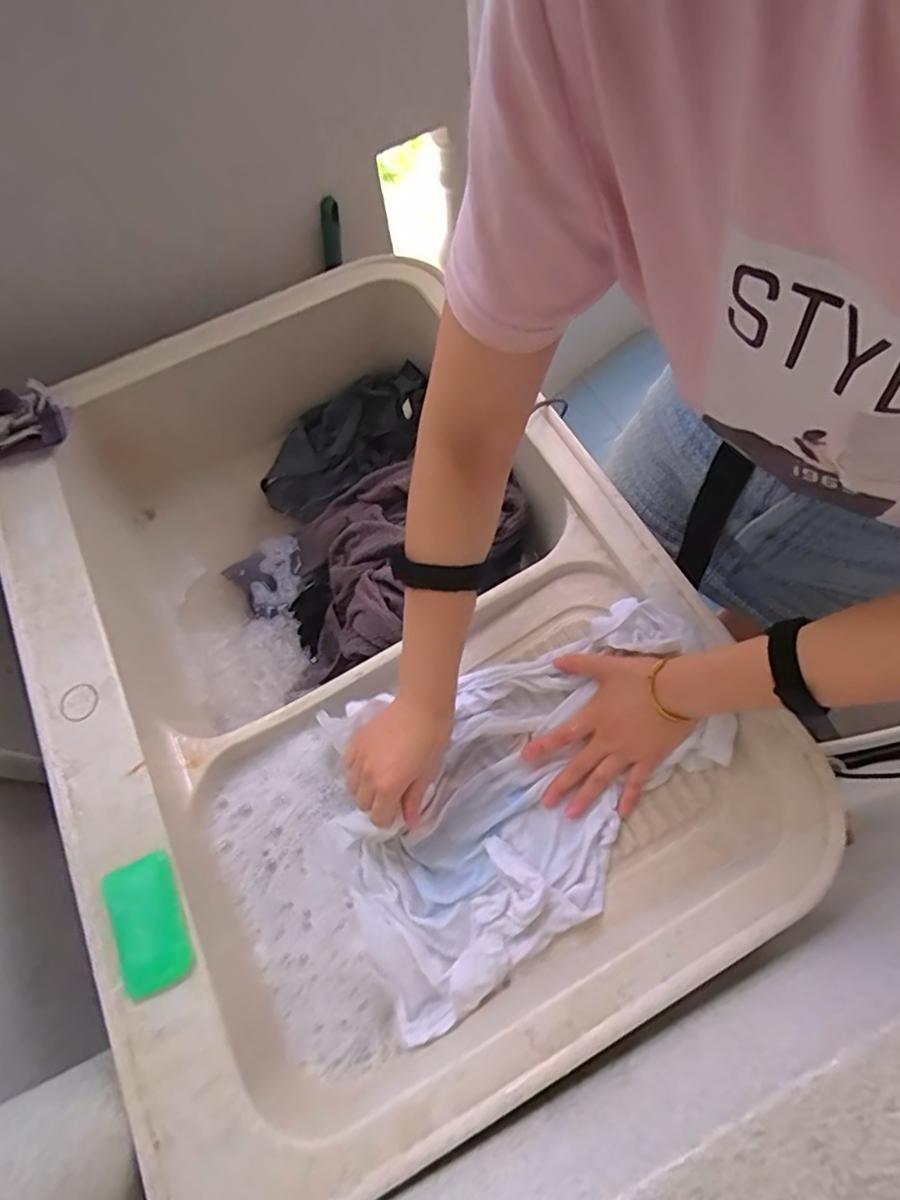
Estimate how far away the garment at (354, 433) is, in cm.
83.4
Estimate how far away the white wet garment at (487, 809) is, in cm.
54.0
